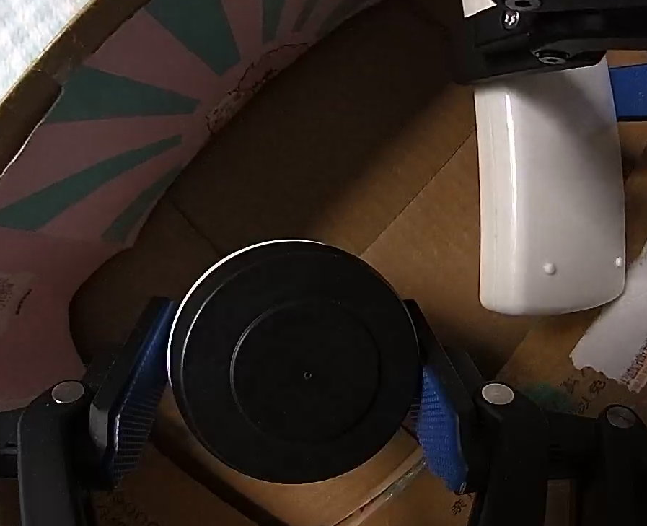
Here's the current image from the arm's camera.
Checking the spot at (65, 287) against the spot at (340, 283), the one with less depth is the spot at (340, 283).
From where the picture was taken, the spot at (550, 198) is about 10.5 centimeters away.
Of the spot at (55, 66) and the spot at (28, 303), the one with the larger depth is the spot at (28, 303).
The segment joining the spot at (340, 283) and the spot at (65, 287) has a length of 11.9 centimeters.
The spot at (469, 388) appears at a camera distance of 8.6 centimeters.
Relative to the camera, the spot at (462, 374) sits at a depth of 9.1 centimeters.
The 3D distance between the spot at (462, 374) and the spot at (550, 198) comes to 5.1 centimeters.
